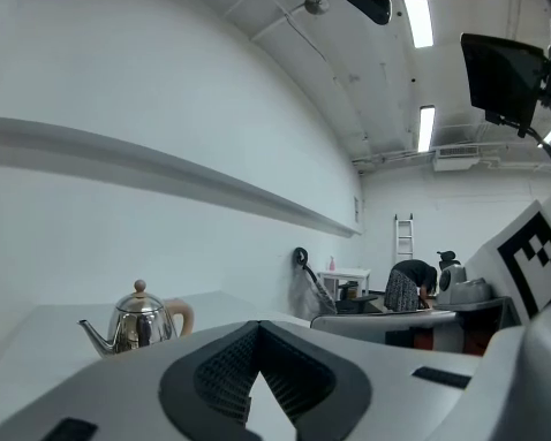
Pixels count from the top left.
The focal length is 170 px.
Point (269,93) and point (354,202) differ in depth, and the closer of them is point (269,93).
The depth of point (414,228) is 3.45 metres.
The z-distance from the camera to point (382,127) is 2.84 metres.
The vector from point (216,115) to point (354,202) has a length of 3.30 metres.
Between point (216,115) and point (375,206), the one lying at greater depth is point (375,206).
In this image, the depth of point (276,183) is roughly 1.39 metres.
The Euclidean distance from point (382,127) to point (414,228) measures 2.27 metres.
